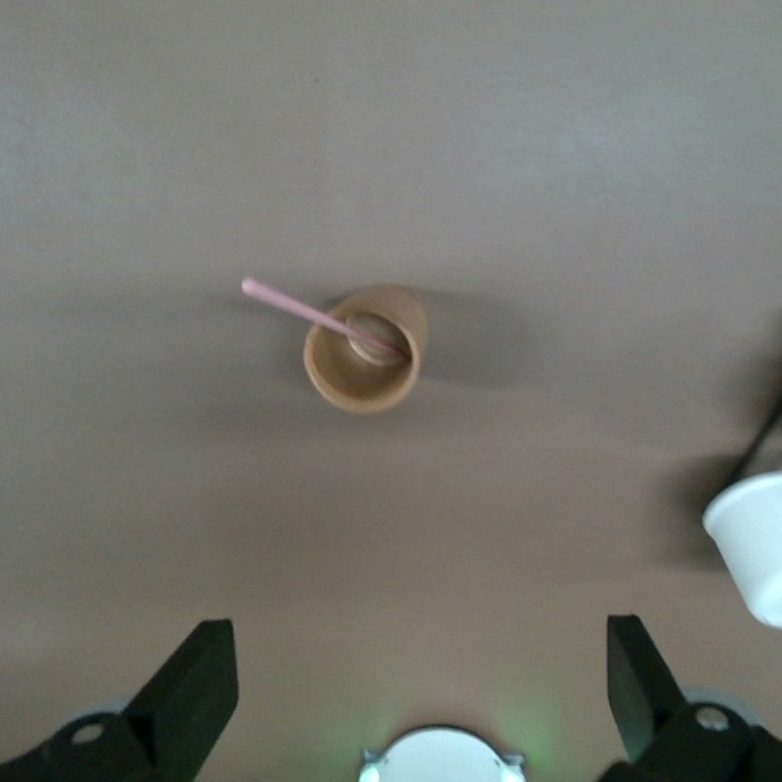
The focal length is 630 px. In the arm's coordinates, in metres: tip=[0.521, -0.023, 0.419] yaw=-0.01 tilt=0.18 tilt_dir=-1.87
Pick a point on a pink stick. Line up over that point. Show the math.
Pink stick: pixel (292, 305)
Spot straight below the gripper: (472, 325)
Error right in the picture: about -0.110 m
Error up in the picture: about 0.044 m
Picture right, in the arm's axes = (cos(yaw), sin(yaw)) = (cos(-0.01), sin(-0.01)) = (1.000, -0.010)
Picture up, in the arm's axes = (-sin(yaw), cos(yaw)) = (0.010, 1.000)
Move = error right * picture right + error up * picture up = -0.110 * (1.000, -0.010) + 0.044 * (0.010, 1.000) = (-0.110, 0.045) m
Goal = tip + move = (0.521, -0.023) + (-0.110, 0.045) = (0.411, 0.022) m
Length of the move = sqrt((-0.110)^2 + 0.045^2) = 0.119 m
Already lined up (within 0.02 m)? 0.119 >= 0.02, so no
